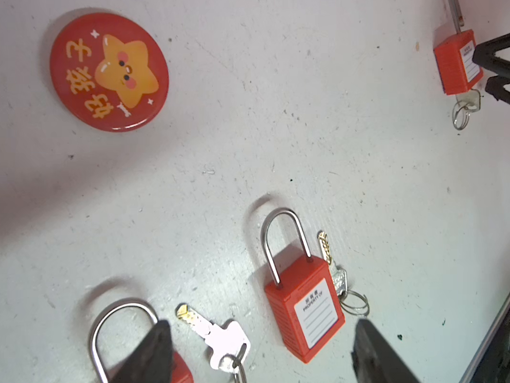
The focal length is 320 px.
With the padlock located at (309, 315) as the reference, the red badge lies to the left in the picture.
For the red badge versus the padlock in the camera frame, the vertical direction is up.
